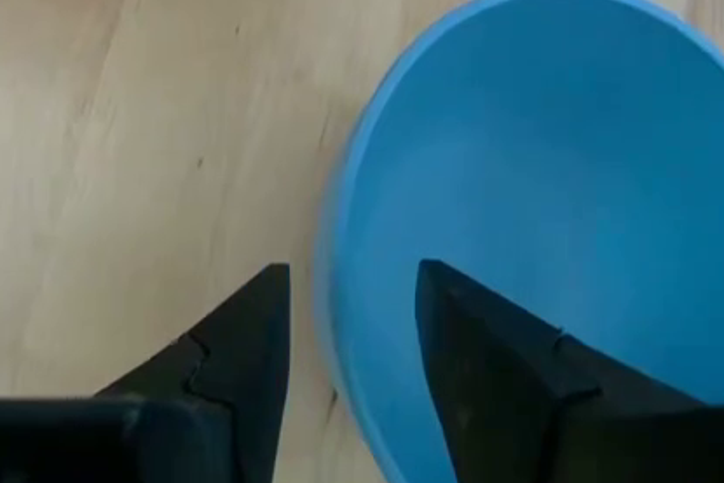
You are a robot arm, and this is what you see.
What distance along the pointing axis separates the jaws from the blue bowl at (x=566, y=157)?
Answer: 0.102 metres.
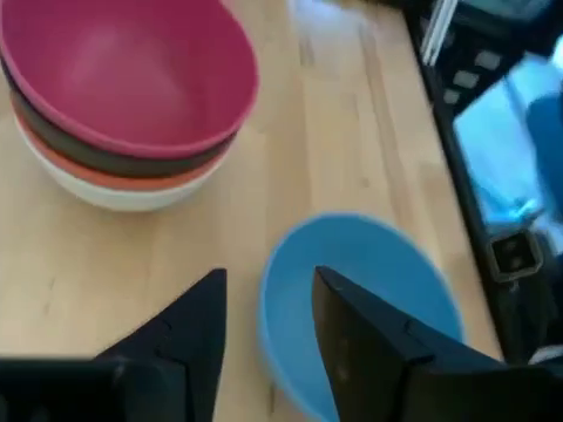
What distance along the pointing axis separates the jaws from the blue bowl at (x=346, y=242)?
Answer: 0.186 metres.
